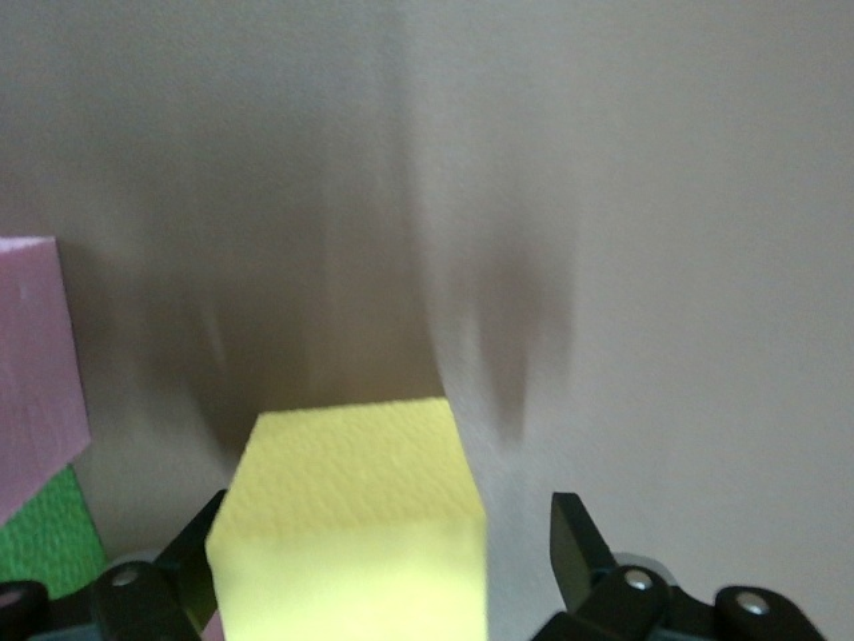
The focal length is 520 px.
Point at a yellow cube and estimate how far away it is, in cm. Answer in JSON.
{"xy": [354, 521], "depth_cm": 10.9}
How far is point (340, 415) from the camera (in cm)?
15.8
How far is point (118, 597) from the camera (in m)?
0.098
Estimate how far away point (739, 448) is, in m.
0.185
